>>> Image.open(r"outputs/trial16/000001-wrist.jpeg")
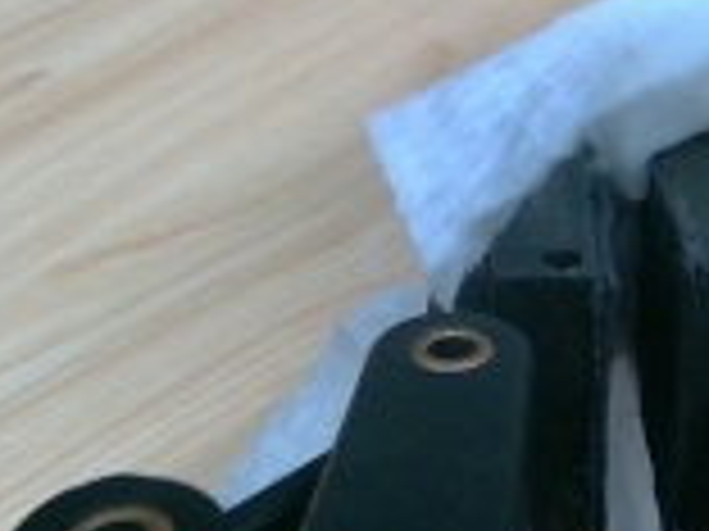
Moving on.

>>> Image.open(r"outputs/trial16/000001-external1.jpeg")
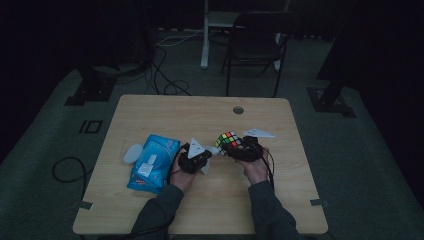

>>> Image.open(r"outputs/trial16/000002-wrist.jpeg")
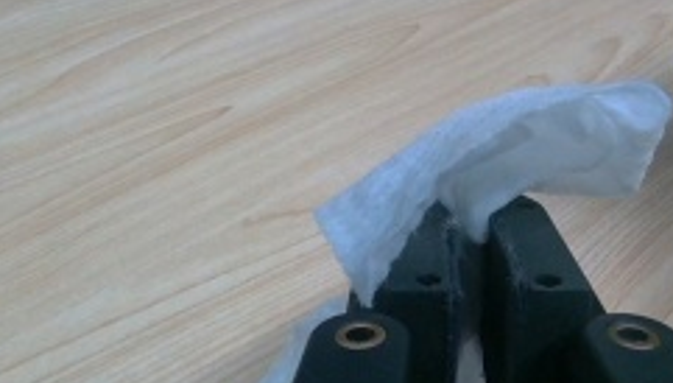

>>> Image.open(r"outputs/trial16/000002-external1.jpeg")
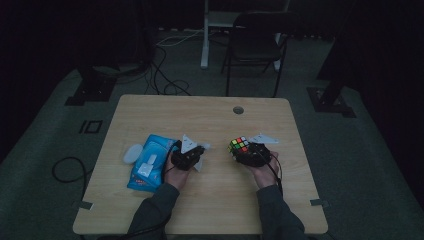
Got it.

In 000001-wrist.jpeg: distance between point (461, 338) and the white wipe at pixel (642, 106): 33 mm.
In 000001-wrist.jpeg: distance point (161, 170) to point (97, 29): 55 mm.
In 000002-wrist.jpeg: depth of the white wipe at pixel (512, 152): 93 mm.
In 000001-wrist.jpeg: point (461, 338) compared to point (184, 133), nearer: Point (461, 338).
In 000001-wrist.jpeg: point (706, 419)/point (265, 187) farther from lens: Point (265, 187).
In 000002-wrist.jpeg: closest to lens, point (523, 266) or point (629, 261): Point (523, 266).
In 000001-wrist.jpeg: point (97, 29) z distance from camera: 250 mm.
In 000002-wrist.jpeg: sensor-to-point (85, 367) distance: 171 mm.
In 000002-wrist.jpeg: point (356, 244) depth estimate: 91 mm.
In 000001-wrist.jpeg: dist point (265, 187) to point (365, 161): 21 mm.
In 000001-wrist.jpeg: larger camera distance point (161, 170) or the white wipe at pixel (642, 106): Point (161, 170).
